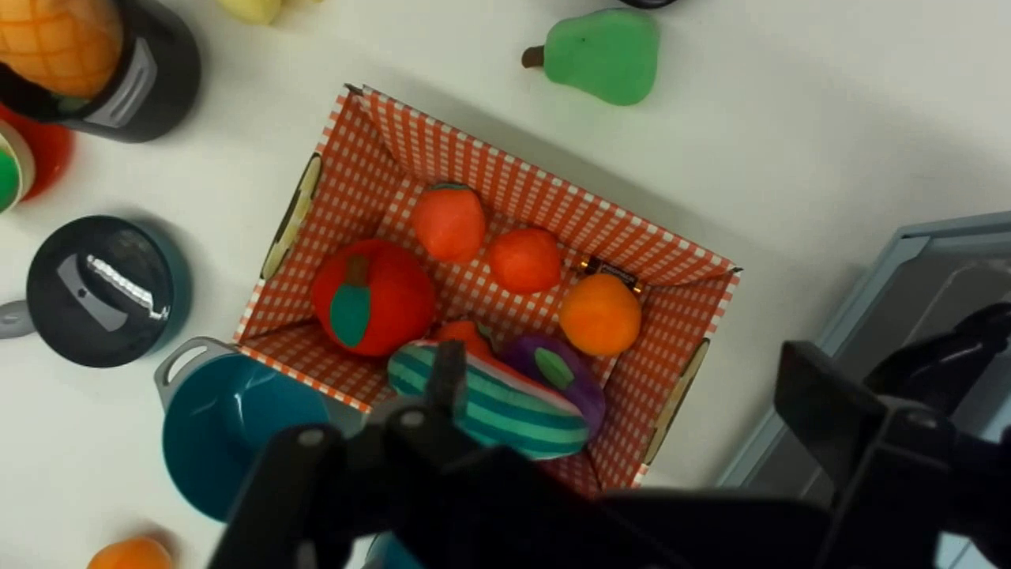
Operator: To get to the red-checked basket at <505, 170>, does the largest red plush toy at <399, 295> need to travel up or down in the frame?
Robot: up
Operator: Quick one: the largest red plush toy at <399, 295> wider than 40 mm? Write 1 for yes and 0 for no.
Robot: 1
